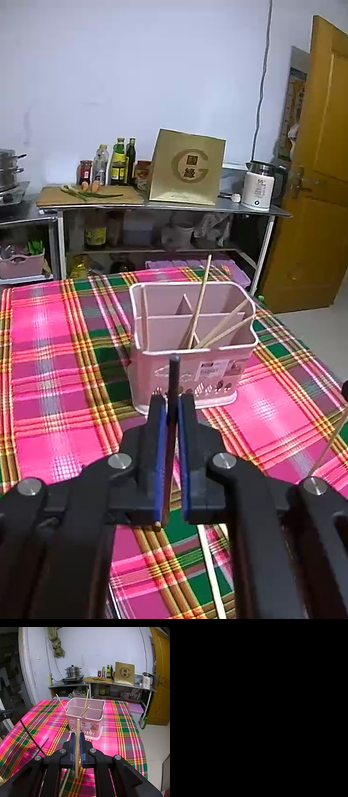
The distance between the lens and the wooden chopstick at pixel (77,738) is 0.11 m.
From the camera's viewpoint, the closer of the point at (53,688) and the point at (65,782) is the point at (65,782).
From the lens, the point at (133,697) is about 1.32 m away.
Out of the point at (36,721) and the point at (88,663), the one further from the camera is the point at (88,663).
